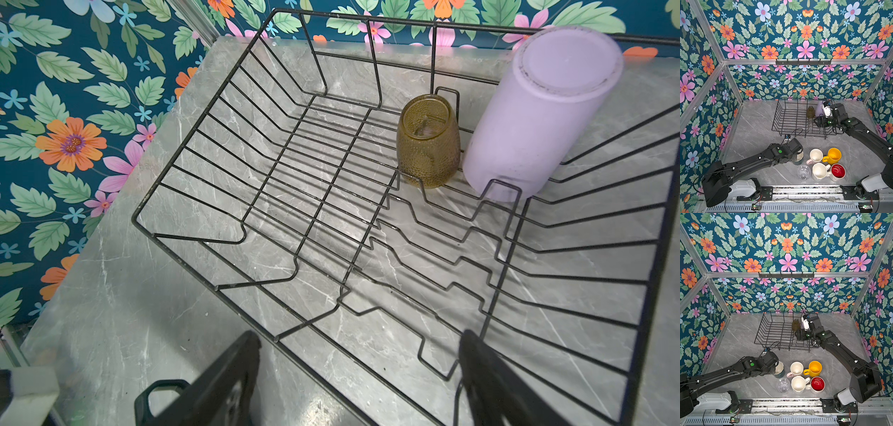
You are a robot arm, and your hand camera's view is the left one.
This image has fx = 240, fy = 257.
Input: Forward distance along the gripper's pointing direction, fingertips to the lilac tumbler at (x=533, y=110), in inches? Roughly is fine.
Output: It's 4 inches.
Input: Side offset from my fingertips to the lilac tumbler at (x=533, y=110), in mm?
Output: For the lilac tumbler at (x=533, y=110): 122 millimeters to the right.
